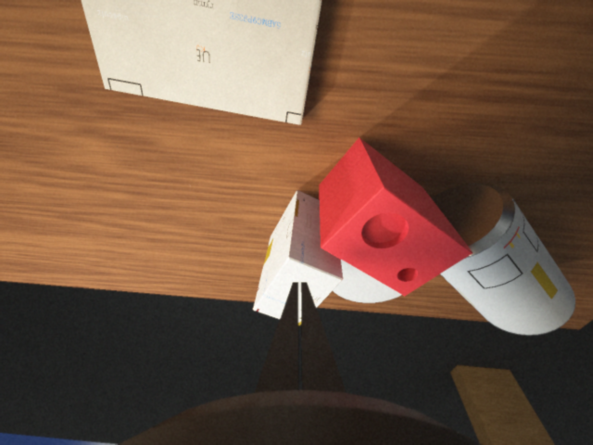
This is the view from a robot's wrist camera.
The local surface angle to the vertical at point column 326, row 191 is 0 degrees.
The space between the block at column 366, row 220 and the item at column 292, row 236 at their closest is 0.3 inches.
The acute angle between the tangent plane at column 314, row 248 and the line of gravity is 0 degrees.
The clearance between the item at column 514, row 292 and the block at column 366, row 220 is 0.3 inches.
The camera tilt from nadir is 36 degrees.
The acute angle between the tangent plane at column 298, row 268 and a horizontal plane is 1 degree.
